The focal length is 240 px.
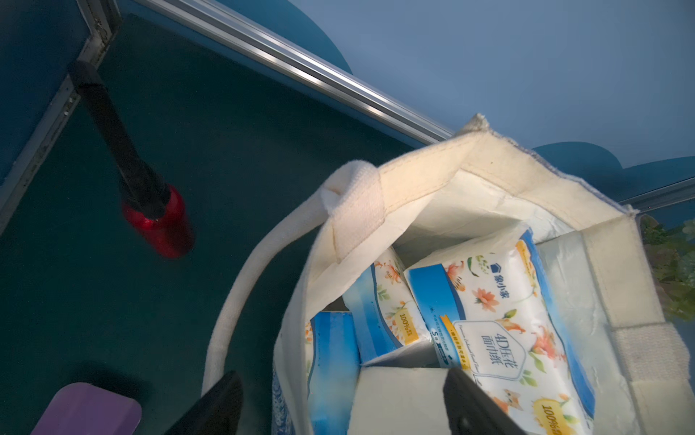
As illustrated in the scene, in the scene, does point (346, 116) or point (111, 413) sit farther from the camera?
point (346, 116)

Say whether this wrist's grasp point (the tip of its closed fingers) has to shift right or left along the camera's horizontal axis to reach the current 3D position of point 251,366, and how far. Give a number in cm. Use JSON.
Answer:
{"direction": "left", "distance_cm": 11.3}

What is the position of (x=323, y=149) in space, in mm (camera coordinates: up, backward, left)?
(134, -421, 36)

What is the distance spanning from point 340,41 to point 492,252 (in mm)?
364

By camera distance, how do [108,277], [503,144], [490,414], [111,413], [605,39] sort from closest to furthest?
1. [490,414]
2. [503,144]
3. [111,413]
4. [108,277]
5. [605,39]

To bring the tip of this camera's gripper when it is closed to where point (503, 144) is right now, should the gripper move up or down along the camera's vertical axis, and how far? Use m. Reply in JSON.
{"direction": "up", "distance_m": 0.098}

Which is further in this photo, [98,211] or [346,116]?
[346,116]

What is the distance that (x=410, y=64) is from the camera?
1.262 feet

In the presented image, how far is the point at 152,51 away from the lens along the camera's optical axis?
13.66 inches

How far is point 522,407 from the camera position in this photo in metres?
0.164

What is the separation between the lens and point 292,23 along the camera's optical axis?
0.357m

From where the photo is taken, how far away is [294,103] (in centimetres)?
42.0

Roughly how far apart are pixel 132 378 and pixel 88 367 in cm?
4.1

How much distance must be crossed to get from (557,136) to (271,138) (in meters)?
0.538

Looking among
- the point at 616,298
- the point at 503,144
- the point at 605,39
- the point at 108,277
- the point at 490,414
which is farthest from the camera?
the point at 605,39

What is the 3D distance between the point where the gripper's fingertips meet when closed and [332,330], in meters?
0.145

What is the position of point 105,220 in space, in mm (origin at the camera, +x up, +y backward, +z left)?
(13, -276, 271)

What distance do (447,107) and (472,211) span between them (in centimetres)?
34.3

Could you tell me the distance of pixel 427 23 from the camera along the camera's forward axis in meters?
0.332

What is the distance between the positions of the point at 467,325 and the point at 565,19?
1.279 ft

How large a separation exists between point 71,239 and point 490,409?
0.387 m

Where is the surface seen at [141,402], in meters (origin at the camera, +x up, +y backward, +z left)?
(-0.163, -0.248, 0.208)

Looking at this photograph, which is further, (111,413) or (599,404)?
(111,413)

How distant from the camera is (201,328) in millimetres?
285

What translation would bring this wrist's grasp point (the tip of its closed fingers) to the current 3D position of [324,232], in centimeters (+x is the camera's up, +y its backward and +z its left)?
(5.0, -1.3, 0.9)

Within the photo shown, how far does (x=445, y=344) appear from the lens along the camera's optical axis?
19.4 cm

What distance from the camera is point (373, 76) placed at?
0.411 metres
